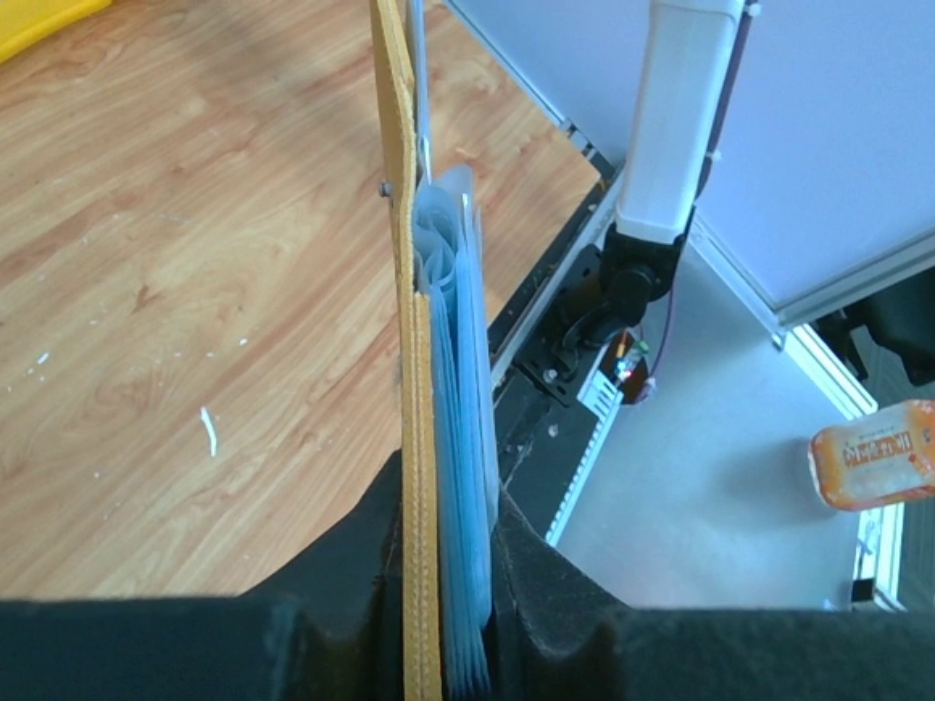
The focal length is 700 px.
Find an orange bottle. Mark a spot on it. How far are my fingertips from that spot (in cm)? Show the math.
Where the fingertips would meet: at (452, 480), depth: about 14.9 cm
Orange bottle: at (901, 455), depth: about 73.8 cm
Ahead = object depth - fingertip depth = 73.8 - 14.9 = 58.9 cm
Right of the fingertips: about 47.8 cm
Down from the fingertips: about 4.7 cm
Straight-line distance = sqrt(ahead^2 + right^2 + down^2) = sqrt(58.9^2 + 47.8^2 + 4.7^2) = 76.0 cm
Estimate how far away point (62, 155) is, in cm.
46.7
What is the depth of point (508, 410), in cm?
60.3
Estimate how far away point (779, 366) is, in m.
0.885
